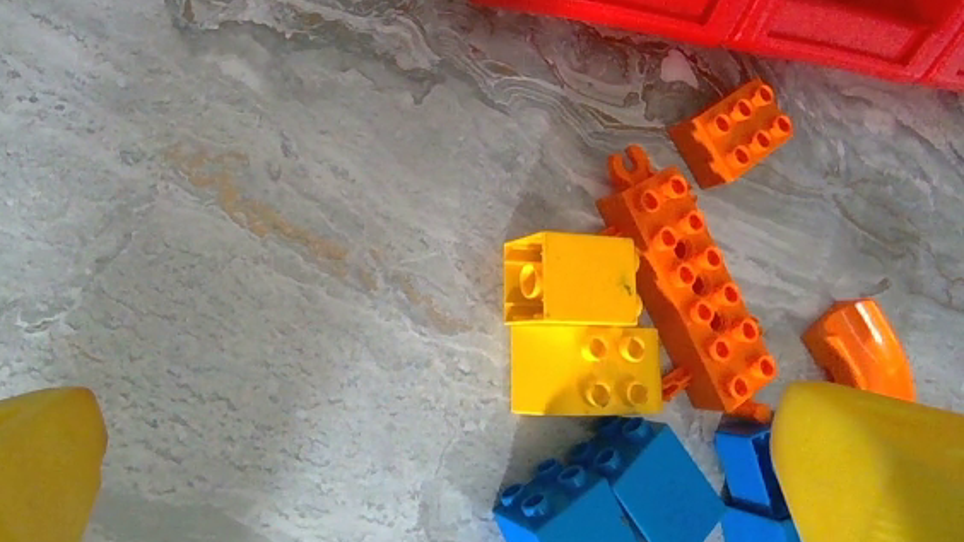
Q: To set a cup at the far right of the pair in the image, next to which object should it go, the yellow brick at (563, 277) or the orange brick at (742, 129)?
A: The orange brick.
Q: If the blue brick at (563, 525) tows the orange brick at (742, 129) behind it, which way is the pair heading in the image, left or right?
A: Left.
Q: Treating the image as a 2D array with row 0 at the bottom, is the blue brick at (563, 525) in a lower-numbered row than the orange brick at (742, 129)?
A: Yes.
